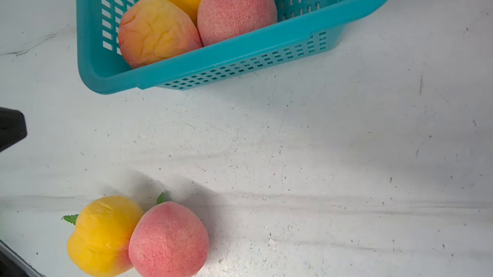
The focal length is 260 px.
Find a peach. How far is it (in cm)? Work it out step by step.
Pixel: (158, 32)
Opposite edges: (119, 40), (189, 17)
Size in pixels = sqrt((189 - 119)^2 + (40 - 17)^2) = 74 px
Actual size: about 6.5 cm
Distance from the camera = focal length * actual size / size in pixels = 260 * 6.5 / 74 = 22.8 cm
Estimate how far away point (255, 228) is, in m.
0.273
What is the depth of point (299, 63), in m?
0.278
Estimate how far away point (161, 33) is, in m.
0.220
